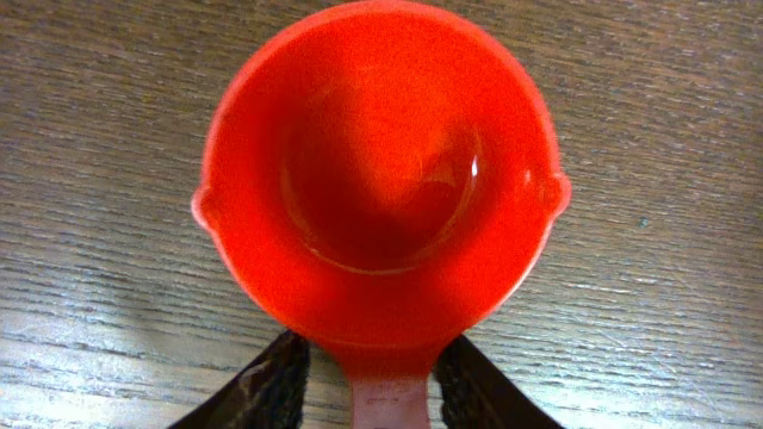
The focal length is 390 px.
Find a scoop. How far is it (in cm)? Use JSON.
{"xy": [383, 196], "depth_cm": 9.1}
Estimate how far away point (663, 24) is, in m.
0.09
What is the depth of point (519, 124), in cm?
7.8
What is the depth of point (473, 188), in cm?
8.9
